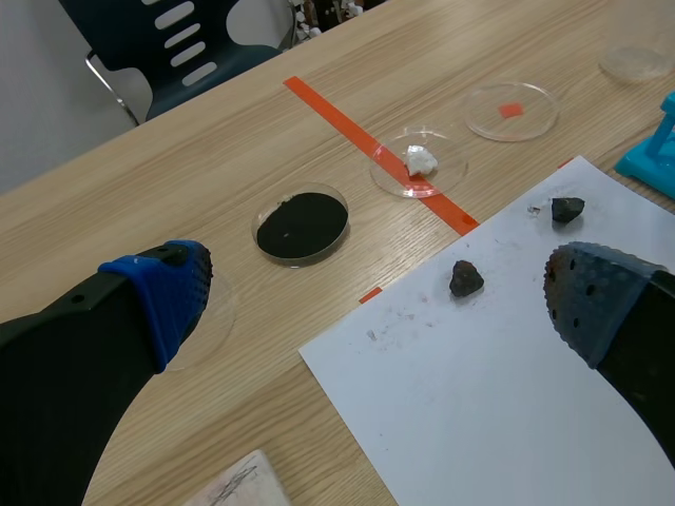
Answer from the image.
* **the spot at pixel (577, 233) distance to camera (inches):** 12.9
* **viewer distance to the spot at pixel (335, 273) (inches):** 13.5
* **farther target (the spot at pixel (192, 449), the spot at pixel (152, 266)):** spot at pixel (192, 449)
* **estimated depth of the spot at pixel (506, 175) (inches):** 14.7
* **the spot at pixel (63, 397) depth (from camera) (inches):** 2.6
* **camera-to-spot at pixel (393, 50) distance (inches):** 20.6
